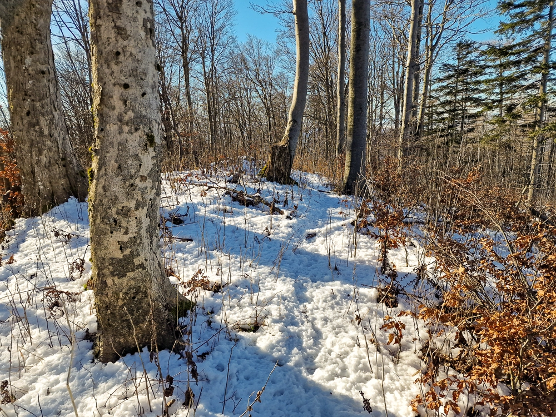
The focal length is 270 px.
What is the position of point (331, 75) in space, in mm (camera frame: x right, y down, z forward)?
(2826, -7059, 14445)

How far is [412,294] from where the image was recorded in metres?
2.68

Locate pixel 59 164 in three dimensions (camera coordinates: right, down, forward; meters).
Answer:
(-3.28, -0.66, 4.07)

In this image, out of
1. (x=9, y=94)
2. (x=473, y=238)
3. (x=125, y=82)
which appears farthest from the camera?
(x=9, y=94)

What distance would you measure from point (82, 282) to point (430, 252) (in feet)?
11.1

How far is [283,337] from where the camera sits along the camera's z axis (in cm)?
227

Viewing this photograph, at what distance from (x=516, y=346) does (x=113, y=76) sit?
8.91 feet

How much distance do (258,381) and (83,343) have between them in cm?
135

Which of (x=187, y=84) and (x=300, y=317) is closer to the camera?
(x=300, y=317)

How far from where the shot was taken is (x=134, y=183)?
1.74m

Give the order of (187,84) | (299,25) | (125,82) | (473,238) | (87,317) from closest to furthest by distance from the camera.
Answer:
(125,82) < (87,317) < (473,238) < (299,25) < (187,84)

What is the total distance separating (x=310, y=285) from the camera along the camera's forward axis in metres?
3.02

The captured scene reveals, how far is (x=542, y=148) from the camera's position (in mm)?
11938

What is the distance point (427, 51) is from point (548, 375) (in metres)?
10.7

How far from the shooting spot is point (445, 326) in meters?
2.18

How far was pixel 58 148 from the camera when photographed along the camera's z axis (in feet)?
13.3

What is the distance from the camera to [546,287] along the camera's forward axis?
1.51 m

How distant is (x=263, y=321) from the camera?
2.40 meters

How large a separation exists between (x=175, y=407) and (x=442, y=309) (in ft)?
6.09

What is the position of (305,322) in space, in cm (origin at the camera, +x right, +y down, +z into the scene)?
(25, 105, 250)

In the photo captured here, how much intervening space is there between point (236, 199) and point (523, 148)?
593 inches

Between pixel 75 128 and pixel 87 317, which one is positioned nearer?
pixel 87 317

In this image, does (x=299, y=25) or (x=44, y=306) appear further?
(x=299, y=25)
